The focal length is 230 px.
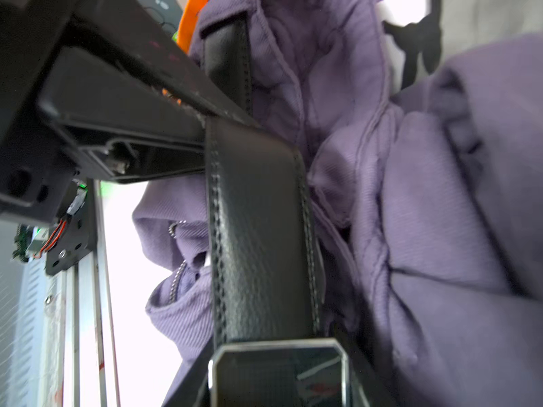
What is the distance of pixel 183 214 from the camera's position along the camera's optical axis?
117mm

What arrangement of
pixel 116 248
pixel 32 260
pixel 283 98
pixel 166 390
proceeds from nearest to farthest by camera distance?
pixel 283 98, pixel 166 390, pixel 116 248, pixel 32 260

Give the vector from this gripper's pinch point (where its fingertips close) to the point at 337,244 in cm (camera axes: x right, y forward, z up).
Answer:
(2.5, 0.5, 3.3)

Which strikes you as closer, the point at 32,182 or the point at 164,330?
the point at 32,182

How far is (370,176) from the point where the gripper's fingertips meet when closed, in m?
0.075

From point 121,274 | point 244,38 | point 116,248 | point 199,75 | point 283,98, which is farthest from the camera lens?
point 116,248

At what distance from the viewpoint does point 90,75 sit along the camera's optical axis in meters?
0.070

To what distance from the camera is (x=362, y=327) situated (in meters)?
0.093

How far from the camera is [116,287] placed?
27.0 cm

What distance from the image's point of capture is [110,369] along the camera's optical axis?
23.0cm

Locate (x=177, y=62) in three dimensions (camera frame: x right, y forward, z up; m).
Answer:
(-0.035, 0.086, 0.049)

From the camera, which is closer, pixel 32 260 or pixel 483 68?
pixel 483 68

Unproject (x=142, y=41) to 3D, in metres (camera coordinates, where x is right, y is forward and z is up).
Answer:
(-0.044, 0.080, 0.052)

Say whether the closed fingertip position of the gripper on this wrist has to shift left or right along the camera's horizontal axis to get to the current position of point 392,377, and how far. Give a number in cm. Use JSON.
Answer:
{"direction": "right", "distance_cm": 4.0}

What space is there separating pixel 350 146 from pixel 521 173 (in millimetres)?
66

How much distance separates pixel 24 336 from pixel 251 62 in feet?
1.279

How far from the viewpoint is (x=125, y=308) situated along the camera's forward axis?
0.253m

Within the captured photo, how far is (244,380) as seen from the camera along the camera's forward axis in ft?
0.209

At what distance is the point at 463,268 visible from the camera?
0.074 meters

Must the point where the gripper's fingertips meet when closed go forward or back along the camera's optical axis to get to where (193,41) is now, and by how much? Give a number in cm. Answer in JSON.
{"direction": "forward", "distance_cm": 5.3}

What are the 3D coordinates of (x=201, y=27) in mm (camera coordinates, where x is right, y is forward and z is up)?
(-43, 141, 101)

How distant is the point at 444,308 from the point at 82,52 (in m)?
0.135

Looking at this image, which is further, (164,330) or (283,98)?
(283,98)

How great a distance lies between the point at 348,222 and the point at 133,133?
0.094 metres

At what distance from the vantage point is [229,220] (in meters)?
0.070

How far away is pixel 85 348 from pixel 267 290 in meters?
0.292

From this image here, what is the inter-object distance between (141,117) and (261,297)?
6.6 centimetres
